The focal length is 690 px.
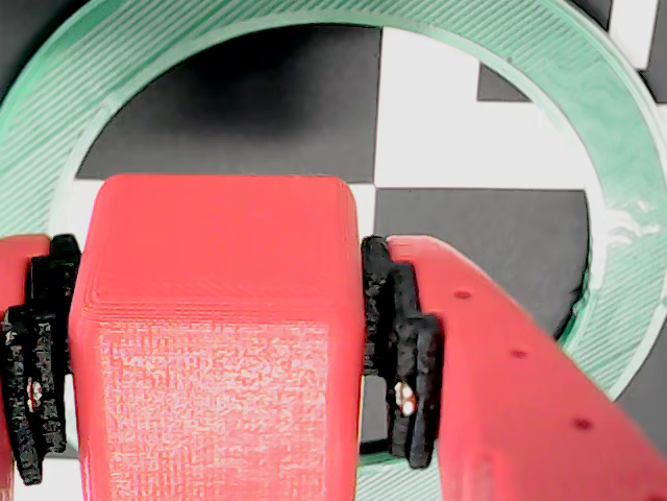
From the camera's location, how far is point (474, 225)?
67 millimetres

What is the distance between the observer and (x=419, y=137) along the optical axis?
0.209ft

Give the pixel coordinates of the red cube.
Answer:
(214,344)
